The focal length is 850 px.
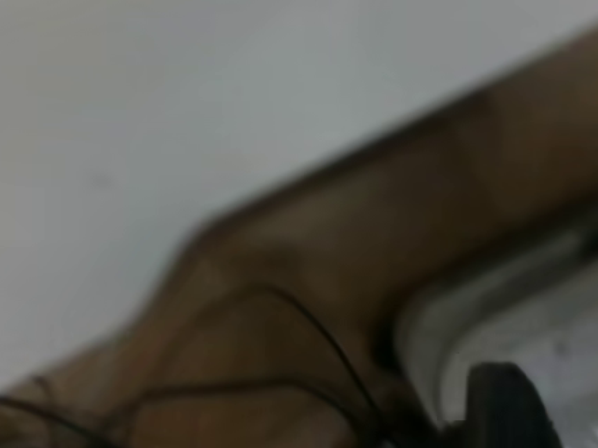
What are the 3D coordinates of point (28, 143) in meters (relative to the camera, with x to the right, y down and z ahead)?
(-0.113, -0.034, 0.359)

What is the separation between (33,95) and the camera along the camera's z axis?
1.183ft

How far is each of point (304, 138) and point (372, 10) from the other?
0.061 metres

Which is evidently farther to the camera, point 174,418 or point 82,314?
point 174,418

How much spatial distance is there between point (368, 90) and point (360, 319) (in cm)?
27.3

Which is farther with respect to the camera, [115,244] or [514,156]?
[514,156]

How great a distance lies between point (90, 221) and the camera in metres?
0.358

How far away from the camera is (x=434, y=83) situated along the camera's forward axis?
358mm

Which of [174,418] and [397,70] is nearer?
[397,70]

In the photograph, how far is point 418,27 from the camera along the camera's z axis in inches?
14.13

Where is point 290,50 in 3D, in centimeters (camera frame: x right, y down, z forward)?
(-0.3, -7.4, 36.1)

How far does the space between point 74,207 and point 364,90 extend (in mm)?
131

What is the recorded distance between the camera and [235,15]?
1.193 ft

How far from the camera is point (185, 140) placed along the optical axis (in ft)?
1.174

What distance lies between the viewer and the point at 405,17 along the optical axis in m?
0.359

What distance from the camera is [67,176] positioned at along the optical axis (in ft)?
1.174

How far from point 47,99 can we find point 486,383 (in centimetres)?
28.6

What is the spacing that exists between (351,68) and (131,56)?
0.094 m

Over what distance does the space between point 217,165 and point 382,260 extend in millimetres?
236

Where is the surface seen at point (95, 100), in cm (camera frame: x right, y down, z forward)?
(-8.6, -5.2, 36.2)

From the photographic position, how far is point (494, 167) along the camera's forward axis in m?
0.559
